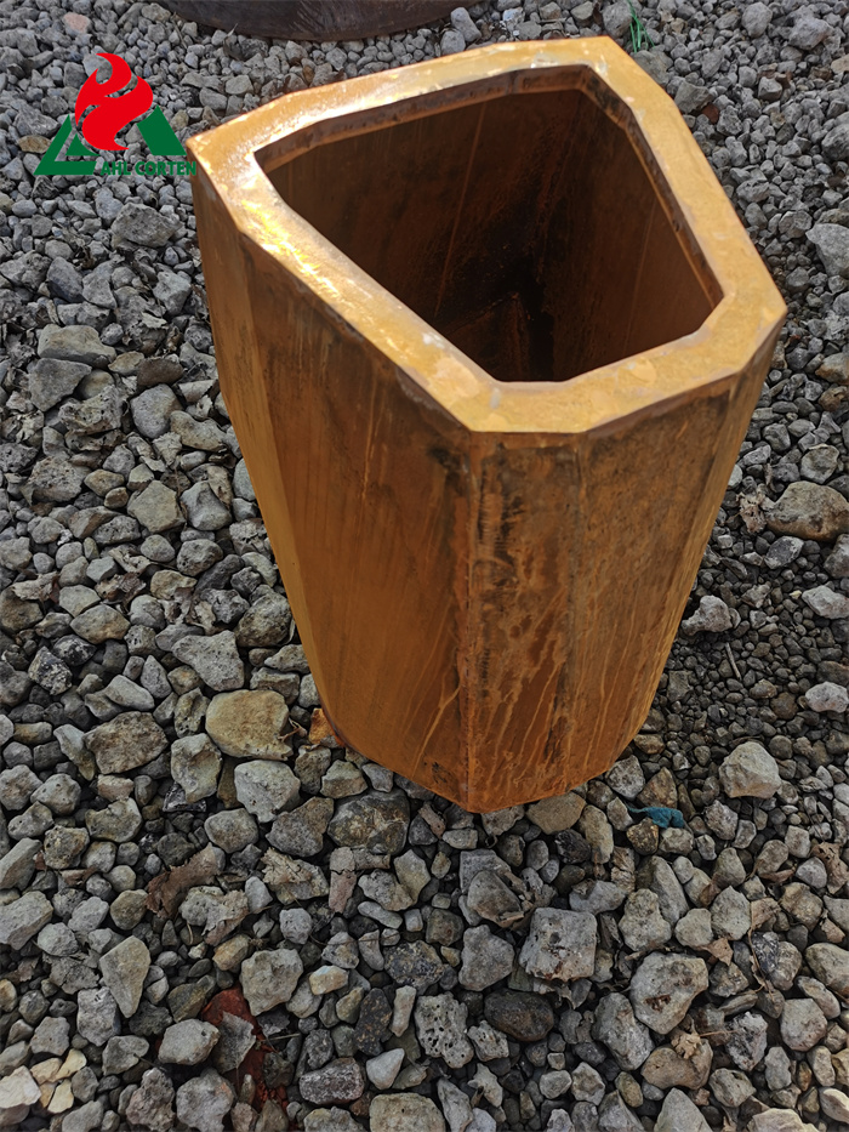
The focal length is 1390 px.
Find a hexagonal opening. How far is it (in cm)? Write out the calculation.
Position in the image: (511, 229)
Edge pixels: (260, 157), (714, 302)
Span in pixels = √((714 − 260)² + (302 − 157)²) = 477 px
Physical span ≈ 35.3 cm
Distance = focal length × physical span / span in pixels = 1390 × 35.3 / 477 = 102.9 cm
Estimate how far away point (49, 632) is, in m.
1.15
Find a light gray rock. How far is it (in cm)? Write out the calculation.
Position in the image: (126, 973)
Edge pixels: (124, 1016), (131, 936)
Span in pixels = √((131 − 124)² + (1016 − 936)²) = 80 px
Physical span ≈ 5.8 cm
Distance = focal length × physical span / span in pixels = 1390 × 5.8 / 80 = 100.8 cm
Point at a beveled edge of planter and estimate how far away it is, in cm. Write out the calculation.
Position in the image: (425, 342)
Edge pixels: (192, 138), (779, 323)
Span in pixels = √((779 − 192)² + (323 − 138)²) = 615 px
Physical span ≈ 36.2 cm
Distance = focal length × physical span / span in pixels = 1390 × 36.2 / 615 = 81.8 cm
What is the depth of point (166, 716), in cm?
110.9
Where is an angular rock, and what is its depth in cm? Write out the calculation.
Position in the image: (249, 724)
Edge pixels: (206, 711), (285, 734)
Span in pixels = √((285 − 206)² + (734 − 711)²) = 82 px
Physical span ≈ 6.5 cm
Distance = focal length × physical span / span in pixels = 1390 × 6.5 / 82 = 110.2 cm
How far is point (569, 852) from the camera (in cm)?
105.0
